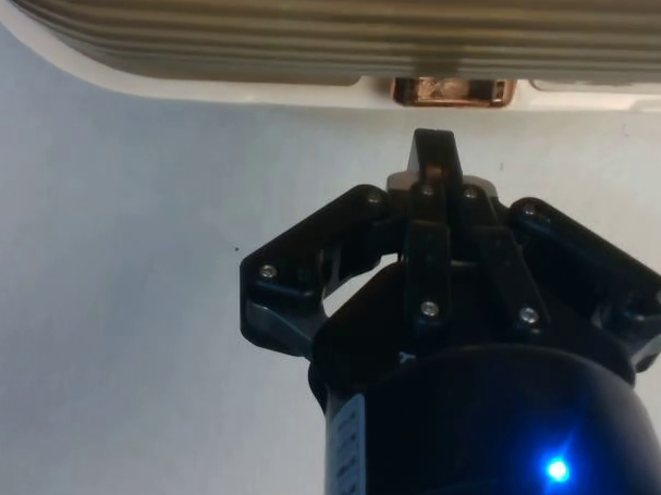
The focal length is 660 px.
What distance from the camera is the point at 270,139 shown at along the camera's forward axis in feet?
1.30

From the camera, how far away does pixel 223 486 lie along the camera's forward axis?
1.665 ft

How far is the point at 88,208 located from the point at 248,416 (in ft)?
0.61

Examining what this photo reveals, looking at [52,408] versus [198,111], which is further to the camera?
[52,408]

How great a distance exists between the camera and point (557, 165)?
0.40m

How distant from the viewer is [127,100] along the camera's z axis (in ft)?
1.26

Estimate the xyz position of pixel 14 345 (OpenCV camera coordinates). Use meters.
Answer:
(-0.213, 0.066, 0.452)

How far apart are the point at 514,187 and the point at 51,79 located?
0.28 meters

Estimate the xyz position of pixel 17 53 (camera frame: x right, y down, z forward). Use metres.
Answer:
(-0.174, -0.108, 0.375)

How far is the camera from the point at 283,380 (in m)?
0.47

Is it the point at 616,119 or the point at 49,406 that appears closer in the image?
the point at 616,119

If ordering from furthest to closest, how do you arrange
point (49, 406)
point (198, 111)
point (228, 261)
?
point (49, 406) > point (228, 261) > point (198, 111)

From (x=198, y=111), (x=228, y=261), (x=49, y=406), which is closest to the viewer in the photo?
(x=198, y=111)

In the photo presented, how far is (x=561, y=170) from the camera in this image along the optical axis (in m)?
0.41

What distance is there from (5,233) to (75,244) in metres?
0.04

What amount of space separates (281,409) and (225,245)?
0.442 feet

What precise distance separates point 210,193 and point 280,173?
0.04 meters

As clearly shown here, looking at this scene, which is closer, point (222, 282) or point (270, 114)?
point (270, 114)

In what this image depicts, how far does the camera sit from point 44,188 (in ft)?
1.33

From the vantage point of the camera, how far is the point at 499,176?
0.41 meters

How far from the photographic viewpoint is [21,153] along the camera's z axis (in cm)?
39.8

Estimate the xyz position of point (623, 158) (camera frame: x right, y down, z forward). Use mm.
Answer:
(177, -54, 403)

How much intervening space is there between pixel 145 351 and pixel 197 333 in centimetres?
3.9
